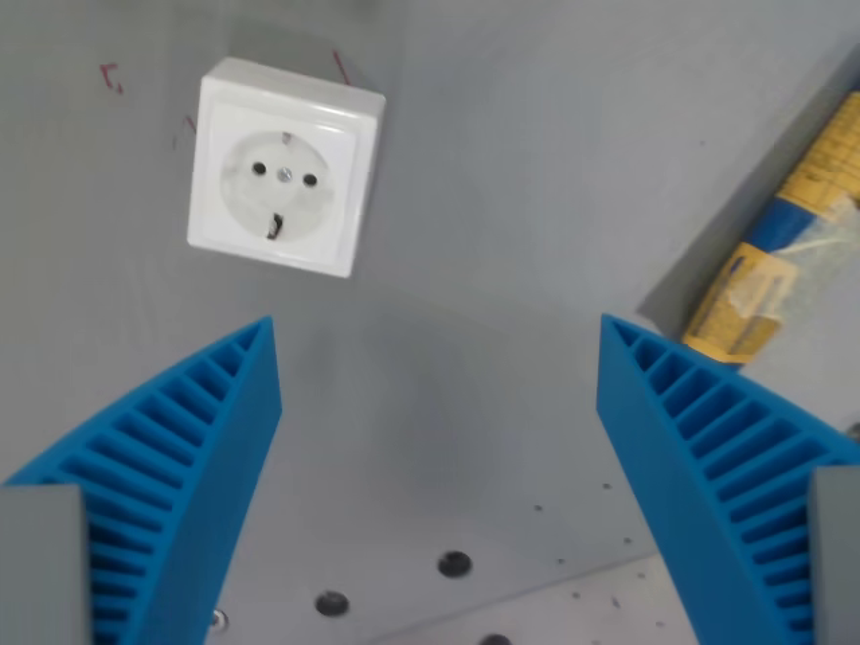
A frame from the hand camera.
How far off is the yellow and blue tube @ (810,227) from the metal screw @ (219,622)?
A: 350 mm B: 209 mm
A

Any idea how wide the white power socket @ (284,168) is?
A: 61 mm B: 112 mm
A

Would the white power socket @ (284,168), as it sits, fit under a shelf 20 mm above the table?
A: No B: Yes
A

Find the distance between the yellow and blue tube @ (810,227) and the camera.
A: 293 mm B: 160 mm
A

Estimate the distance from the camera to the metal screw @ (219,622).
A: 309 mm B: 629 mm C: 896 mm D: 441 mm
D

